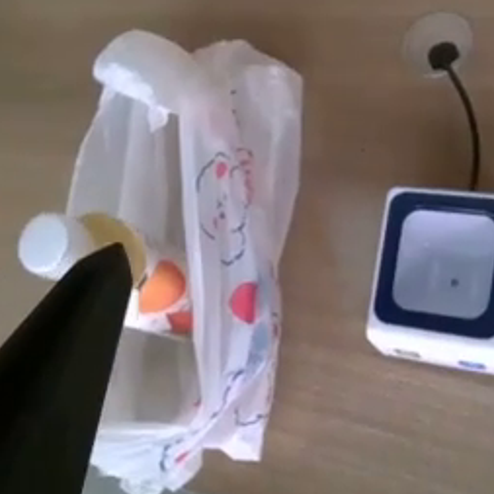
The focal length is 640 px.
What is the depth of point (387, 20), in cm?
53.1
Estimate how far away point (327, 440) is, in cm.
46.1
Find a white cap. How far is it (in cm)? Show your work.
Position in the image: (55, 245)
Endpoints: (24, 266), (78, 222)
Size in the image = √((78 − 24)² + (266 − 222)²) = 70 px
Real size ≈ 4.2 cm
Depth = focal length × real size ÷ size in the image = 640 × 4.2 ÷ 70 = 38.4 cm
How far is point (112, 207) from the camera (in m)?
0.51
